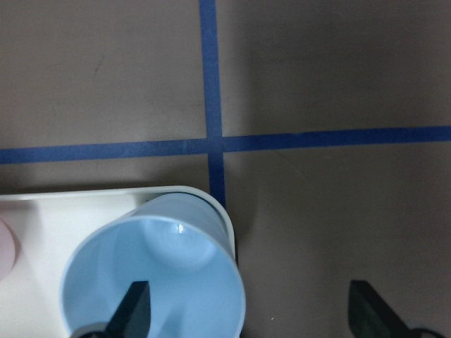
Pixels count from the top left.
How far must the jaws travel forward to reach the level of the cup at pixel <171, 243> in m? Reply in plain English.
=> Around 0.058 m to go.
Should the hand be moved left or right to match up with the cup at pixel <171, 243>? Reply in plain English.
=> Left for the cup at pixel <171, 243>.
